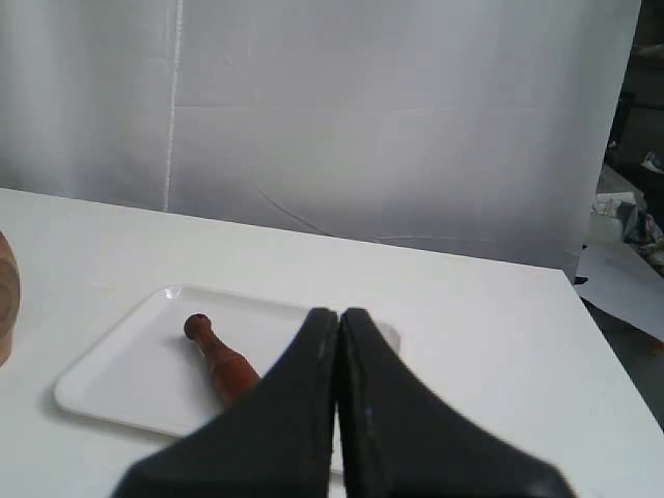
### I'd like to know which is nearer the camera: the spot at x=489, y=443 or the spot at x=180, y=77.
the spot at x=489, y=443

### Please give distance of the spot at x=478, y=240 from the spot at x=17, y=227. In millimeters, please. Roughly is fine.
650 millimeters

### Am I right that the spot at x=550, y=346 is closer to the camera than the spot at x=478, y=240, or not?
yes

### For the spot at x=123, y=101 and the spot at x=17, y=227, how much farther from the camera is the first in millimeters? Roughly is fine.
126 millimeters

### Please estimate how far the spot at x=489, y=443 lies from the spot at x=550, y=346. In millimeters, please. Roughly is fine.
530 millimeters

